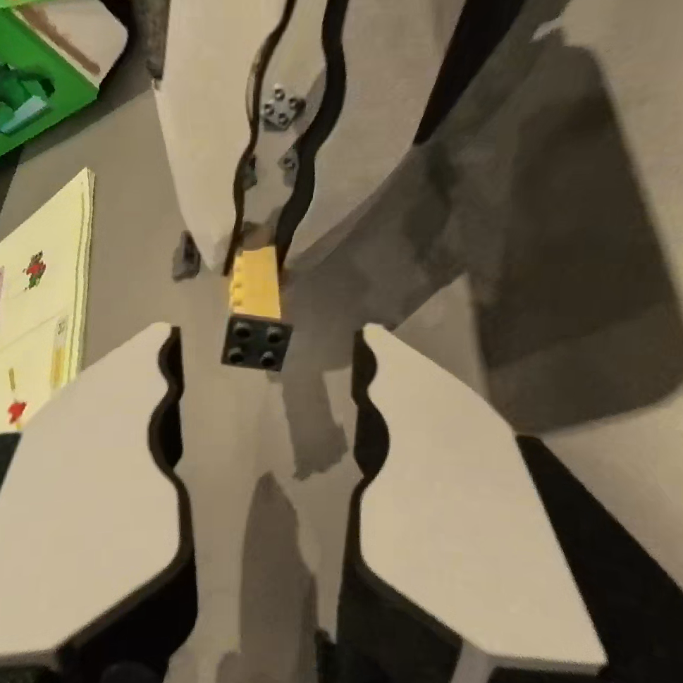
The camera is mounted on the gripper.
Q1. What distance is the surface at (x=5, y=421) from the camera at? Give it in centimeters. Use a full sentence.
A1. The surface at (x=5, y=421) lies at roughly 28.7 centimeters from the camera.

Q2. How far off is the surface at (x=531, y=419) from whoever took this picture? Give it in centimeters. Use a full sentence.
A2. The surface at (x=531, y=419) is at a depth of 16.1 centimeters.

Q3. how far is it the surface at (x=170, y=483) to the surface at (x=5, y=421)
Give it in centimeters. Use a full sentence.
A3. Between the surface at (x=170, y=483) and the surface at (x=5, y=421), the distance is 26.4 centimeters.

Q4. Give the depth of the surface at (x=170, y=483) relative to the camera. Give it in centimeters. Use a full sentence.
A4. The surface at (x=170, y=483) has a depth from the camera of 7.9 centimeters.

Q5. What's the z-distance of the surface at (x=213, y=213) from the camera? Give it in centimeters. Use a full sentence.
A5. The surface at (x=213, y=213) is at a depth of 15.3 centimeters.

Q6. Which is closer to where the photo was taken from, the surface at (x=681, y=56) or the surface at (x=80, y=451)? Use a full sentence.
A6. In this photo, of the surface at (x=681, y=56) and the surface at (x=80, y=451), the one closer to the camera is the surface at (x=80, y=451).

